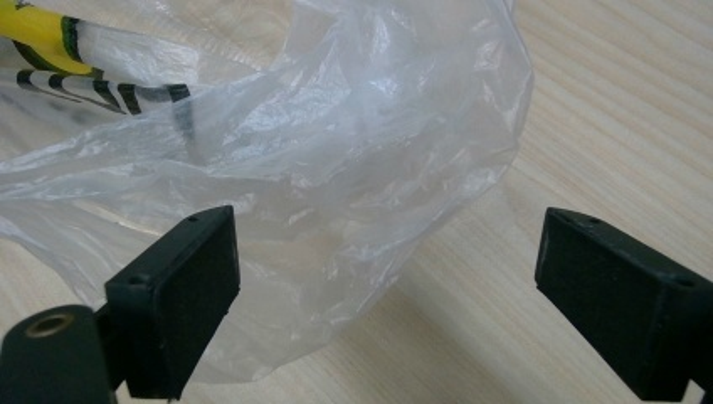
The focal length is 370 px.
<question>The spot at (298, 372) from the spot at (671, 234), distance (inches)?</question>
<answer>6.3</answer>
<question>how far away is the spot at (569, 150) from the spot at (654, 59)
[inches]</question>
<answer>2.5</answer>
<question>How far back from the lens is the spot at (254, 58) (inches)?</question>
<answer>7.1</answer>
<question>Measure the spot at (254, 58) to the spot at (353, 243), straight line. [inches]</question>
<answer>4.1</answer>
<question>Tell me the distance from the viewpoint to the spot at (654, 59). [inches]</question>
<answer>6.7</answer>
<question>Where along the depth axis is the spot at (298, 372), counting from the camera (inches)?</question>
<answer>5.6</answer>
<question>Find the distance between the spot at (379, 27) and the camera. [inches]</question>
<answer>6.9</answer>
